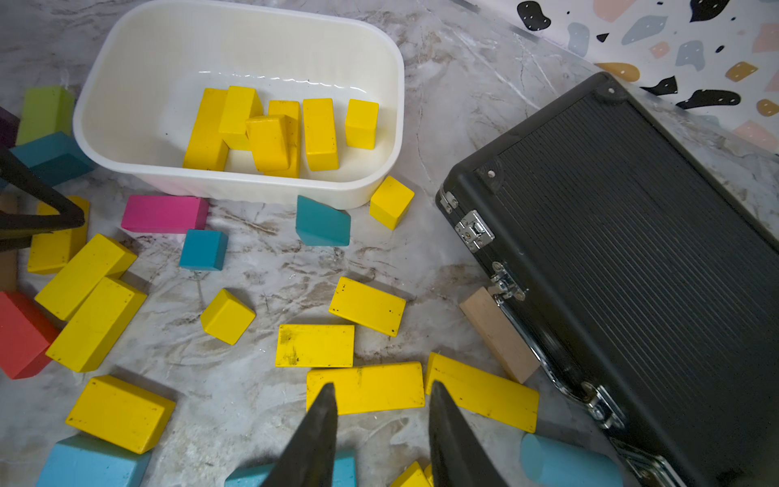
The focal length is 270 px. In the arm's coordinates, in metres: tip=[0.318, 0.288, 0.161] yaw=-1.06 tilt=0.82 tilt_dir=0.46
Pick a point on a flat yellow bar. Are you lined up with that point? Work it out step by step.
Flat yellow bar: at (366, 386)
Where the gripper would land if lowered straight down: (375, 372)
Gap right in the picture ~ -0.007 m
Gap up in the picture ~ -0.010 m
Picture right, in the arm's axes = (cos(yaw), sin(yaw)) = (cos(-1.06), sin(-1.06)) = (0.489, -0.872)
Picture up, in the arm's axes = (-sin(yaw), cos(yaw)) = (0.872, 0.489)
Move = gap right * picture right + gap up * picture up = -0.007 * (0.489, -0.872) + (-0.010) * (0.872, 0.489) = (-0.012, 0.001) m
Target = tip + move = (0.318, 0.288) + (-0.012, 0.001) = (0.306, 0.289) m
Length of the move = sqrt((-0.012)**2 + 0.001**2) = 0.012 m
Lined up (within 0.02 m)? 0.012 < 0.02, so yes
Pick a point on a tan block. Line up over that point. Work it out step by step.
Tan block: at (497, 333)
Where the gripper would land if lowered straight down: (375, 372)
Gap right in the picture ~ 0.104 m
Gap up in the picture ~ 0.029 m
Picture right, in the arm's axes = (cos(yaw), sin(yaw)) = (cos(-1.06), sin(-1.06)) = (0.489, -0.872)
Picture up, in the arm's axes = (-sin(yaw), cos(yaw)) = (0.872, 0.489)
Move = gap right * picture right + gap up * picture up = 0.104 * (0.489, -0.872) + 0.029 * (0.872, 0.489) = (0.076, -0.077) m
Target = tip + move = (0.318, 0.288) + (0.076, -0.077) = (0.394, 0.211) m
Length of the move = sqrt(0.076**2 + (-0.077)**2) = 0.108 m
Lined up already (within 0.02 m)? 0.108 >= 0.02, so no
